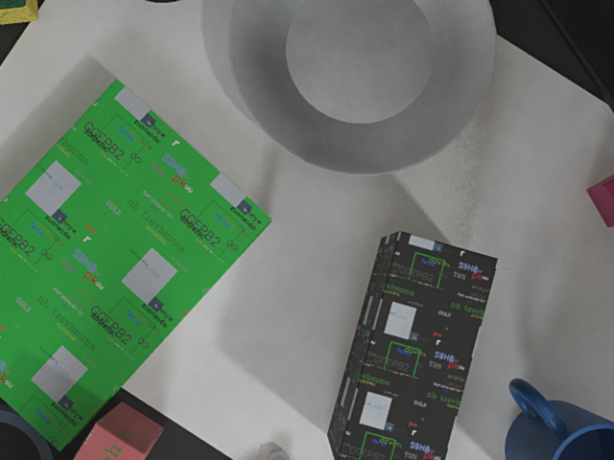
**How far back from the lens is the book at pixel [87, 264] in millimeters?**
580 millimetres or so.

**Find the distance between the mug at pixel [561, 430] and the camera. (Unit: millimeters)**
Close to 528 millimetres.

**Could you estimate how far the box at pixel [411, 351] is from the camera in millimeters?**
I'd say 516 millimetres.

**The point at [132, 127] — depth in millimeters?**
Looks like 587 millimetres.

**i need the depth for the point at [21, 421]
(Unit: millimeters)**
Roughly 578 millimetres from the viewpoint.

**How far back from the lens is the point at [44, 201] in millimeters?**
Estimated at 582 millimetres.

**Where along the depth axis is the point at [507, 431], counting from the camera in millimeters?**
About 611 millimetres from the camera.

